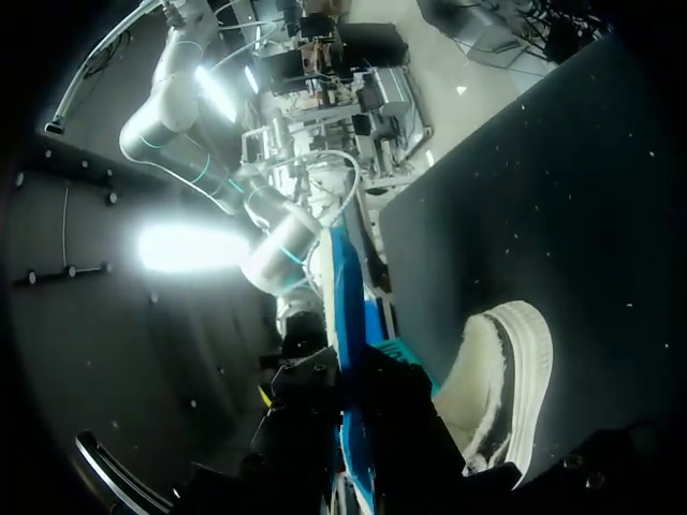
Looking at this photo, what's the depth of the shoe near column 503, row 374 in m? Just the number.
=> 0.12
Looking at this photo, what's the depth of point column 201, row 223 in m? Just the number.
=> 3.15
Looking at this photo, what's the depth of point column 370, row 261 in m? Just the number.
=> 1.27
Looking at this photo, what's the depth of point column 378, row 126 in m? Just the number.
=> 1.87
Looking at this photo, what's the depth of point column 169, row 254 in m? Just the number.
=> 1.98
Looking at this photo, what's the depth of point column 244, row 441 in m? Just the number.
=> 2.51
Given point column 243, row 361 and point column 494, row 400, return the one closer to the camera.
=> point column 494, row 400
